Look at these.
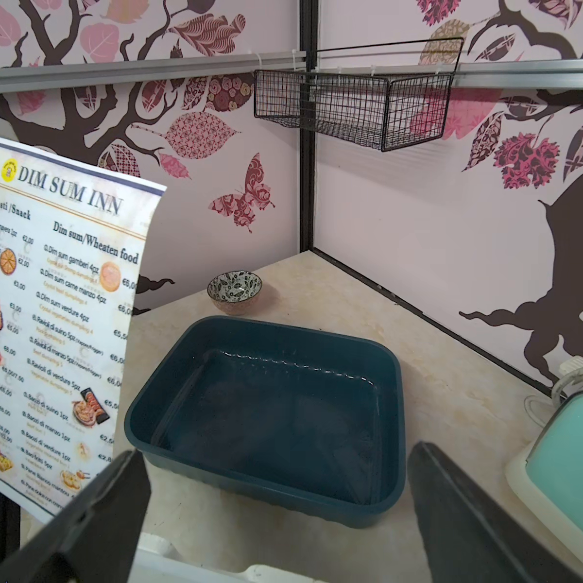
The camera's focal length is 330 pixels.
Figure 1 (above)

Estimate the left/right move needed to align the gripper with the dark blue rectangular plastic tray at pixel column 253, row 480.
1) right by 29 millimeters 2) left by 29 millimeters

2

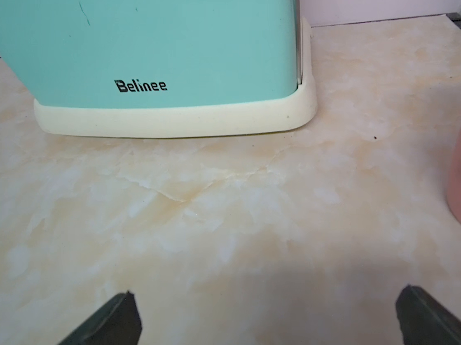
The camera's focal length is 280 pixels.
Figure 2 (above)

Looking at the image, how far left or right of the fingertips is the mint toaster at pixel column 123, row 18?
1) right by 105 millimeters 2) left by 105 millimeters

2

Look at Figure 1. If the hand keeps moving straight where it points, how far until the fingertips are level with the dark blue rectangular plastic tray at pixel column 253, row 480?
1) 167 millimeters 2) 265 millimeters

1

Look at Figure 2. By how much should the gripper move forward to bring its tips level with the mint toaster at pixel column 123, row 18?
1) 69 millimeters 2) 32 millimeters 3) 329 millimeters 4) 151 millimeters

4

